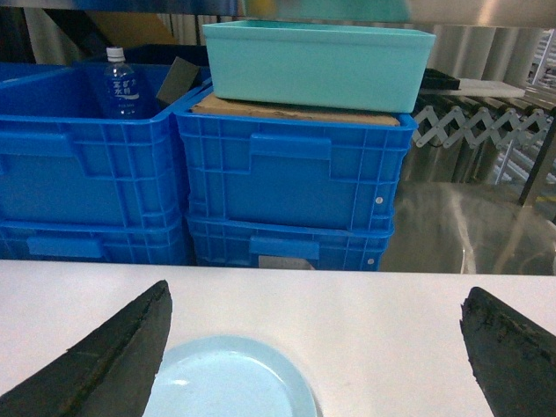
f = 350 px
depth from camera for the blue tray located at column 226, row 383 Looks like 34.7 cm.
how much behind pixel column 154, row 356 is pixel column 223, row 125 It's 37.0 cm deeper.
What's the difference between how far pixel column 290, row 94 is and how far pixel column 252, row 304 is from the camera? That's about 6.8 cm.
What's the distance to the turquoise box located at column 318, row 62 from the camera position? Around 48.8 cm.
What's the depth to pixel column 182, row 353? That's 37.1 cm.
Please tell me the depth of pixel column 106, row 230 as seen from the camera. Close to 49.7 cm.
